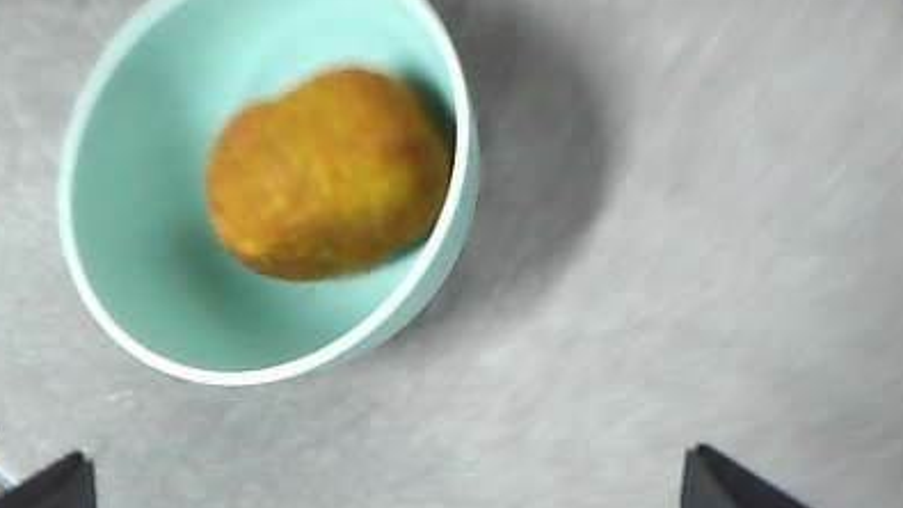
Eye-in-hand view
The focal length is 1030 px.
(1) Could you tell me how far to the left or right the bowl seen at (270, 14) is from the fingers (millimeters)? Roughly is fine.
Solution: 35 millimeters to the left
(2) Would the jaws have to travel up or down in the wrist-cam image to be aimed directly at the bowl?
Solution: Up
(3) how far ahead along the gripper direction is the bowl
[millimeters] Roughly is fine.
Solution: 205 millimeters
